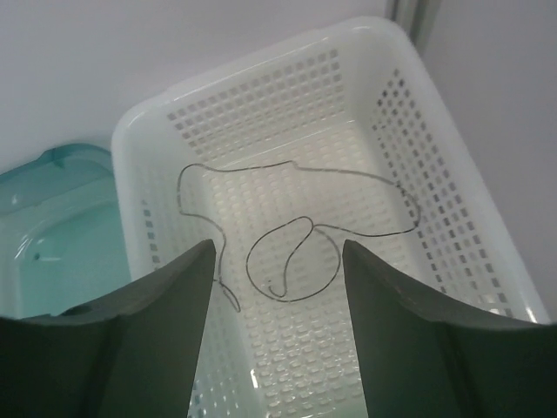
How far does the white basket at column 262, row 83 sit from the gripper fingertips (inches)? Reply in plain English.
The gap is 8.2 inches.

